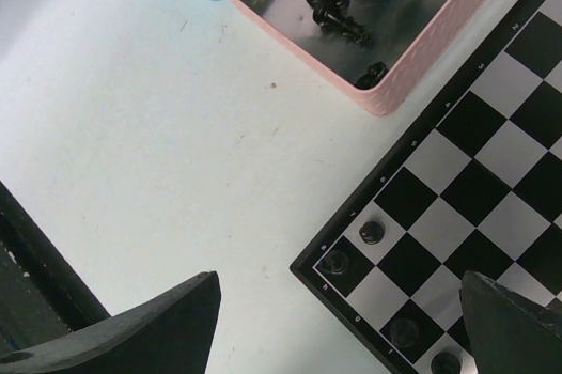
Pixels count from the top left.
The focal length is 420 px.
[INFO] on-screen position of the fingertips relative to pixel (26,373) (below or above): above
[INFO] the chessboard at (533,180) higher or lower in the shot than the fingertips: higher
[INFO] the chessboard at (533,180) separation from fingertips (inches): 6.7
